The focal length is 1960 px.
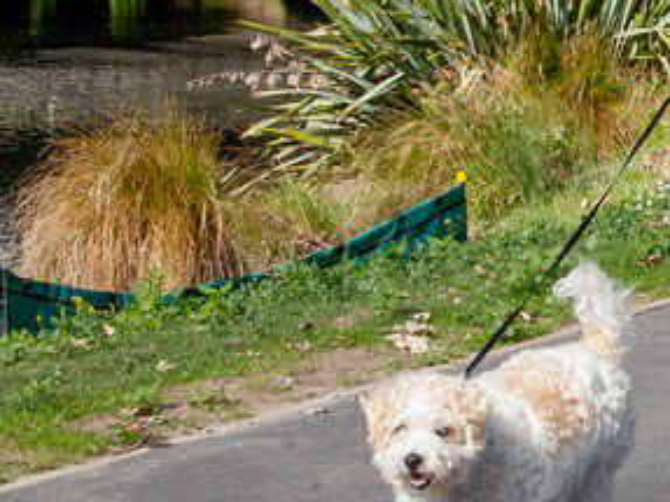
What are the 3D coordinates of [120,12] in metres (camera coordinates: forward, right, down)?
(42.99, -4.71, -5.23)

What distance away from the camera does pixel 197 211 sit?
1361 centimetres

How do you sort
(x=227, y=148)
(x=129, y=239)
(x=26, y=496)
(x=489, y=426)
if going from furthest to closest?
(x=227, y=148) → (x=129, y=239) → (x=26, y=496) → (x=489, y=426)

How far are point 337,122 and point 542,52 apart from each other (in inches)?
71.0

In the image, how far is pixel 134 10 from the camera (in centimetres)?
4331

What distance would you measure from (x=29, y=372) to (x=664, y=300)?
253 cm

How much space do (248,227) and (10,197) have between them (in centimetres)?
1008

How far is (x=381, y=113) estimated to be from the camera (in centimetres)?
1601

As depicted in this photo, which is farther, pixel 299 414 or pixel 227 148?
pixel 227 148

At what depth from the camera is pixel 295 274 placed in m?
9.03

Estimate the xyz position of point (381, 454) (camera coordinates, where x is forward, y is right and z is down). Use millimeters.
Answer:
(4446, 106, 456)

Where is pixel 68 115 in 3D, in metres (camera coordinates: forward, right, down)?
(29.38, -3.96, -2.03)

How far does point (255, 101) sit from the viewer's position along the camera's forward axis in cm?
2933

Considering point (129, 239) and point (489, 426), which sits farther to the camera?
point (129, 239)

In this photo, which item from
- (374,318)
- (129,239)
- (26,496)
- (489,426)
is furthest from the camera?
(129,239)

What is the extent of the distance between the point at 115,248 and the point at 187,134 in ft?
5.09

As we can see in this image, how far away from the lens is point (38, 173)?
23.5m

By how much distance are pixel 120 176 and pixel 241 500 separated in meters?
8.06

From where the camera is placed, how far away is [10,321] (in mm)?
11026

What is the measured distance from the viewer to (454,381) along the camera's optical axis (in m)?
4.48

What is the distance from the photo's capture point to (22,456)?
21.4 ft

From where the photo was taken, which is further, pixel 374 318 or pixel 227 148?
pixel 227 148

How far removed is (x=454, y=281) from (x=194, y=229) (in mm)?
5198
